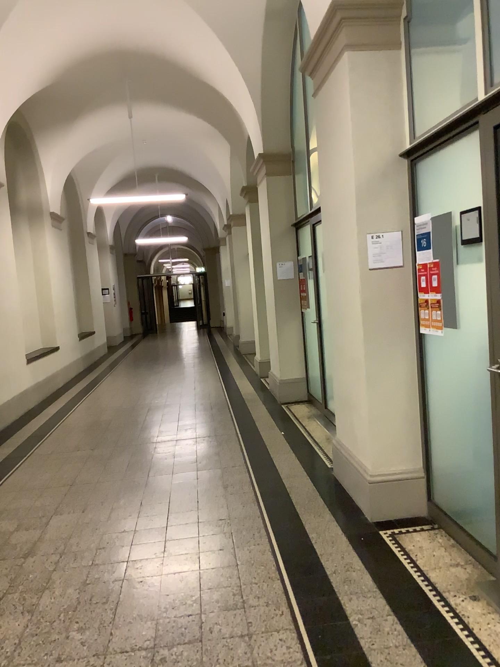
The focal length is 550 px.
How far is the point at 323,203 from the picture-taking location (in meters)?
3.78

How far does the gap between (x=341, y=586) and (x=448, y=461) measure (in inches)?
47.8

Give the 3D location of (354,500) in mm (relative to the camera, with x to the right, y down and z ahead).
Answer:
(684, 1131, 3594)

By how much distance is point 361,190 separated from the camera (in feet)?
10.7

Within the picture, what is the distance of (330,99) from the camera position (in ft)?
11.1

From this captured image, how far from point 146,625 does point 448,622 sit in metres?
1.30

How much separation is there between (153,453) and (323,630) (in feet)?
9.26

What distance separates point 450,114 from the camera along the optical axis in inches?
105

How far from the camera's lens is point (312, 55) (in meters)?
3.43

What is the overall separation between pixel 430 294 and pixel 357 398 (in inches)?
30.0

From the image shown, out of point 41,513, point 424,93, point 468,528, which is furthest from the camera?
point 41,513

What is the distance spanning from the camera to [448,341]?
3.13 meters

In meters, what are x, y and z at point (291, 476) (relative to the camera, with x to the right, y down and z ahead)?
(0.32, 1.13, 4.15)

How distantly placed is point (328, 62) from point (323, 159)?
582mm

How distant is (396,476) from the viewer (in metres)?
3.39

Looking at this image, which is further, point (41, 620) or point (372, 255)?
point (372, 255)

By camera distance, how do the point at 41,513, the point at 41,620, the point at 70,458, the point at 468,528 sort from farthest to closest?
the point at 70,458 > the point at 41,513 > the point at 468,528 > the point at 41,620

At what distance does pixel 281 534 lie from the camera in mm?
3242

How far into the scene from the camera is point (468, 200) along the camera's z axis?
2625 millimetres

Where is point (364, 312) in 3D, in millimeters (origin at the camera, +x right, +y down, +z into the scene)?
(691, -81, 3301)

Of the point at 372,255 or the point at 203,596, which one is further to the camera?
the point at 372,255

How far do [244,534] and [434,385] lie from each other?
146 cm

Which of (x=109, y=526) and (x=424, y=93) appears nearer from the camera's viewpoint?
(x=424, y=93)
